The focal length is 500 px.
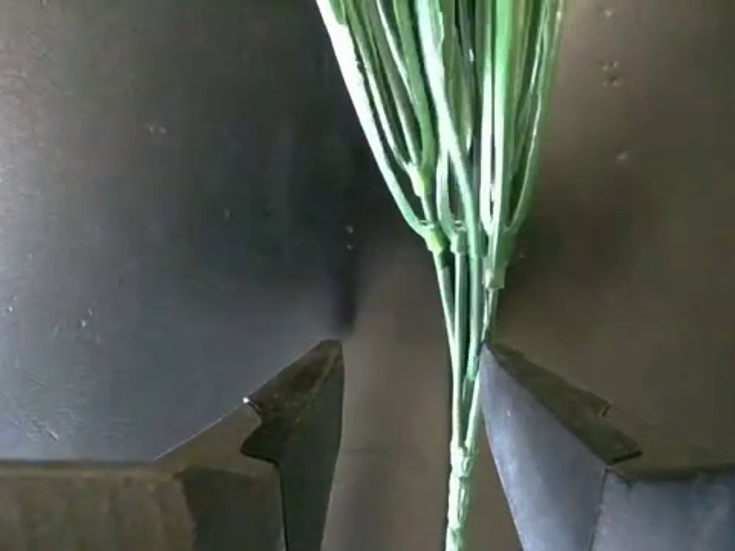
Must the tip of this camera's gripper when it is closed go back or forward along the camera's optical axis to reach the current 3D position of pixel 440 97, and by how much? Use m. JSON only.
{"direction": "back", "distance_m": 0.021}

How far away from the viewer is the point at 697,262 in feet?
0.35

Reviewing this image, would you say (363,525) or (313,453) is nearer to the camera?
(313,453)

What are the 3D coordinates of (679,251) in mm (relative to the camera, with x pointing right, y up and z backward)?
(68, 5, -106)

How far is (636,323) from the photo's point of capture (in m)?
0.11

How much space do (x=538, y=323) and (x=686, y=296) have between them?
3.3cm

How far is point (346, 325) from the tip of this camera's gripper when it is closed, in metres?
0.02

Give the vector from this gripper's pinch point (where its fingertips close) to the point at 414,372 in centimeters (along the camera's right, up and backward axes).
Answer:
(0.0, -0.3, -1.0)

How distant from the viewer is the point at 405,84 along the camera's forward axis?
90mm

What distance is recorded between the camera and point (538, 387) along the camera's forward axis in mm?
80

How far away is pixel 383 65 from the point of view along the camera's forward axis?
0.293 ft

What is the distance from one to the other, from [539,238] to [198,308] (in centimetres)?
7.9

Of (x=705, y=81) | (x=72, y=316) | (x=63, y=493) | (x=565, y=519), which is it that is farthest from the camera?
(x=72, y=316)

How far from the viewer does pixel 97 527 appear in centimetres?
3.5

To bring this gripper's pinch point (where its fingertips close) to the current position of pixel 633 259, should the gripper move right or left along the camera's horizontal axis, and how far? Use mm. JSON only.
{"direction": "right", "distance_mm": 47}

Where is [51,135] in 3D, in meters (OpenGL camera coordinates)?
(-0.066, 0.029, -0.103)

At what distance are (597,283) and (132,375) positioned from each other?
0.370 feet

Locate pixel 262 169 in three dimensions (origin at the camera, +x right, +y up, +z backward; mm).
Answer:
(-22, 22, -104)

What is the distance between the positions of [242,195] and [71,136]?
0.04 meters

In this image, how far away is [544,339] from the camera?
11.5 cm

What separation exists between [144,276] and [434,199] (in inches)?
2.65

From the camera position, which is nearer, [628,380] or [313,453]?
[313,453]

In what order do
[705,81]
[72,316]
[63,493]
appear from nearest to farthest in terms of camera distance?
1. [63,493]
2. [705,81]
3. [72,316]

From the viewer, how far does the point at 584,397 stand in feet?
0.25

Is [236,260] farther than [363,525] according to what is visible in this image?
No

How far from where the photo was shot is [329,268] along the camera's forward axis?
111 millimetres
